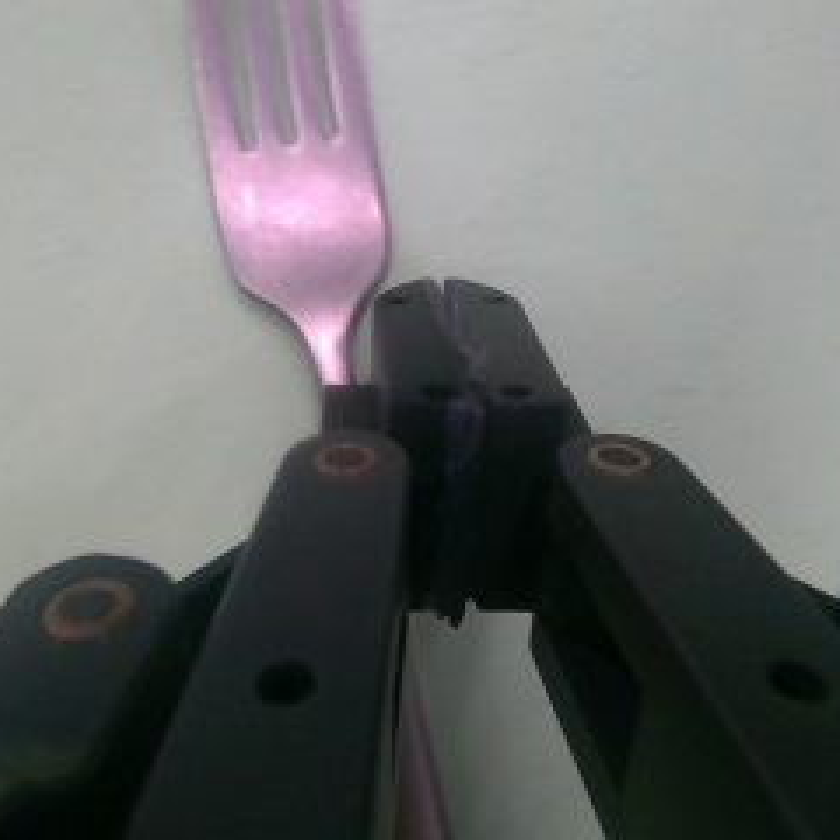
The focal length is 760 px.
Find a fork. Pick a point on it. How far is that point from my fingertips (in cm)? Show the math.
Where the fingertips would meet: pixel (422, 387), depth ≈ 10.8 cm
Fork: pixel (278, 54), depth ≈ 10.9 cm
Forward = object depth − fingertip depth = 10.9 − 10.8 = 0.1 cm
Right of the fingertips ≈ -2.1 cm
Down from the fingertips ≈ -4.8 cm
Total distance = √(forward² + right² + down²) = √(0.1² + (-2.1)² + (-4.8)²) = 5.2 cm
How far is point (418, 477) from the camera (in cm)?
8.6
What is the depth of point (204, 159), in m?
0.11
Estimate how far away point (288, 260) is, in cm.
10.8
